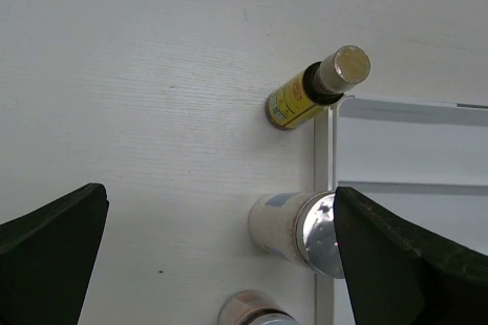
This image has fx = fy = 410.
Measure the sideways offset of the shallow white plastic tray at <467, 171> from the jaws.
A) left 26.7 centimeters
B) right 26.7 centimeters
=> B
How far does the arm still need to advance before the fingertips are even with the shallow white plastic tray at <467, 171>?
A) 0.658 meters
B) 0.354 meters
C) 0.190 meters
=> C
